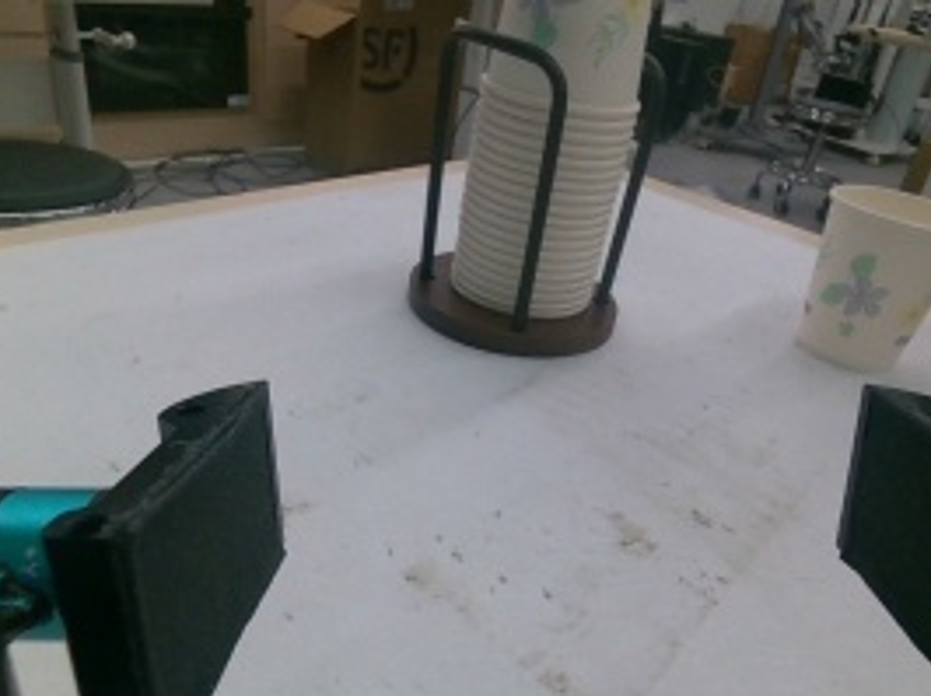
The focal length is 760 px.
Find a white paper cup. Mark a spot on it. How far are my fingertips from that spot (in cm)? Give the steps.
Where the fingertips would meet: at (563, 461), depth ≈ 11.2 cm
White paper cup: at (897, 236), depth ≈ 35.1 cm
Ahead = object depth - fingertip depth = 35.1 - 11.2 = 23.9 cm
Right of the fingertips ≈ 17.9 cm
Down from the fingertips ≈ -9.1 cm
Straight-line distance = sqrt(ahead^2 + right^2 + down^2) = sqrt(23.9^2 + 17.9^2 + (-9.1)^2) = 31.2 cm
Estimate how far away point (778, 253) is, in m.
0.563
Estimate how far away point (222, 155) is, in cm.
262.9
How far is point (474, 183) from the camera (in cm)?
34.4
